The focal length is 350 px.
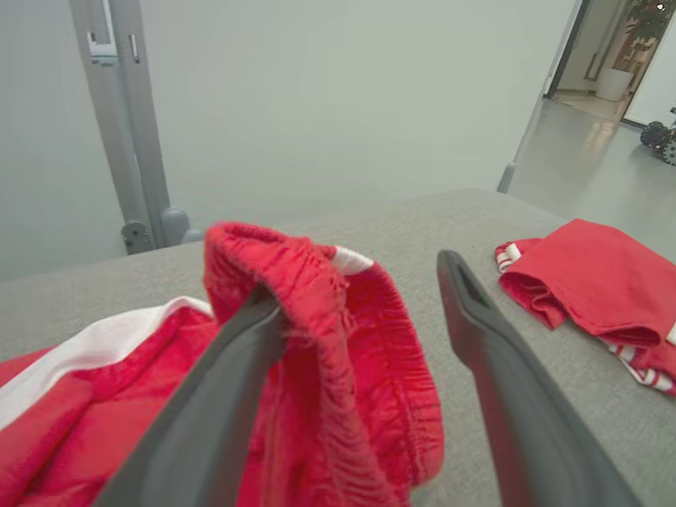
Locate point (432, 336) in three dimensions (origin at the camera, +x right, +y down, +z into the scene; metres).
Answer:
(0.063, 0.055, 0.227)

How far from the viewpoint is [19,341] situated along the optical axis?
0.608 feet

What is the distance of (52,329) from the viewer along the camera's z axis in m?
0.194

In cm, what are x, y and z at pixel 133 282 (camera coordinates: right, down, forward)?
(-13.4, 1.9, 23.3)

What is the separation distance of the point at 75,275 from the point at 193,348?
115 millimetres

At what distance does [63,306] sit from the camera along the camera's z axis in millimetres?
210

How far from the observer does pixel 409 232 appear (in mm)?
330

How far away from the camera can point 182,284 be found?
23.4 centimetres

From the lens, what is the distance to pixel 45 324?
0.647 ft

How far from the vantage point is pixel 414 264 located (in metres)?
0.290

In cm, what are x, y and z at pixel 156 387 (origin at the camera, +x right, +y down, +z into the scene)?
(-8.9, 6.6, 17.4)

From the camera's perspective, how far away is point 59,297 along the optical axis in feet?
0.713

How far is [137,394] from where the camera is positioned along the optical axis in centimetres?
17.1
